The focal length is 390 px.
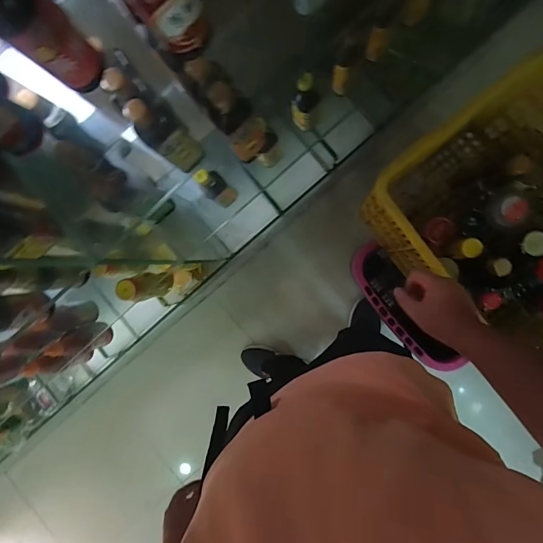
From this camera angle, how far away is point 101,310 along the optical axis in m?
1.31

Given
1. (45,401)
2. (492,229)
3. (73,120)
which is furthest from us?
(45,401)

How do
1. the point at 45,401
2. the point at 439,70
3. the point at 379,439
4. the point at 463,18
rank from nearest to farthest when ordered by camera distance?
1. the point at 379,439
2. the point at 463,18
3. the point at 439,70
4. the point at 45,401

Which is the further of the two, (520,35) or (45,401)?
(520,35)

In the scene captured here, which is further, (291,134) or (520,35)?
(520,35)

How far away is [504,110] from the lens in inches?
30.73

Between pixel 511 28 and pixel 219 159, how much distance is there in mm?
1236

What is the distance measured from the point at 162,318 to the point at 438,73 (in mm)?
1061

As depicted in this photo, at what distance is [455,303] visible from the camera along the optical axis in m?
0.55

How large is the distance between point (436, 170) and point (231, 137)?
0.54 meters

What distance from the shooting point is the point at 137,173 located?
0.78m

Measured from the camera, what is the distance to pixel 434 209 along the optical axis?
2.980 ft

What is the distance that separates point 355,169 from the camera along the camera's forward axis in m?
1.30

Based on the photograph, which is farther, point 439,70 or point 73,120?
point 439,70

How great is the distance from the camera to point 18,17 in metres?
0.36

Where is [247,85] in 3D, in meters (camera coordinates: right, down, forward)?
(-0.067, -0.511, 1.059)

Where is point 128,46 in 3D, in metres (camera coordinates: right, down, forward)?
(-0.241, -0.377, 0.647)

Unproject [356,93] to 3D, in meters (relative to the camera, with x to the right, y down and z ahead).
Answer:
(0.233, -0.489, 1.057)

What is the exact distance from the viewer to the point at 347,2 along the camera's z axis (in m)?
0.86

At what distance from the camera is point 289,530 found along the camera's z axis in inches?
10.47

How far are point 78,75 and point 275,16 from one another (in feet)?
2.32

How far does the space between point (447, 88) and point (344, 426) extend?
43.79 inches

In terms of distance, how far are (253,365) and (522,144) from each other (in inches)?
40.83
